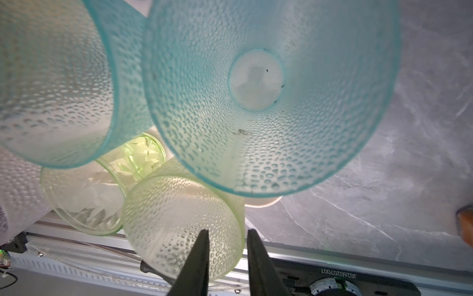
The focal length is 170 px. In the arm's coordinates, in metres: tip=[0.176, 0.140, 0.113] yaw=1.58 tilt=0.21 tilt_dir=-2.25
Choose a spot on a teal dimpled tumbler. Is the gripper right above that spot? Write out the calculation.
Teal dimpled tumbler: pixel (268, 78)
Where the gripper would land: (243, 159)
Gap right in the image ≈ 0.022 m
Gap up in the image ≈ 0.081 m
Image right, in the arm's axes = (cos(yaw), sin(yaw)) = (cos(1.58), sin(1.58)) = (-0.009, 1.000)
Image up, in the arm's axes = (-sin(yaw), cos(yaw)) = (-1.000, -0.009)
Move = gap right × image right + gap up × image up = 0.022 × (-0.009, 1.000) + 0.081 × (-1.000, -0.009) = (-0.081, 0.021) m
Goal = tip + move = (0.176, 0.140) + (-0.081, 0.021) = (0.095, 0.161) m
Distance to move = √((-0.081)² + 0.021²) = 0.084 m
Lined up (within 0.02 m)? 0.084 ≥ 0.02, so no
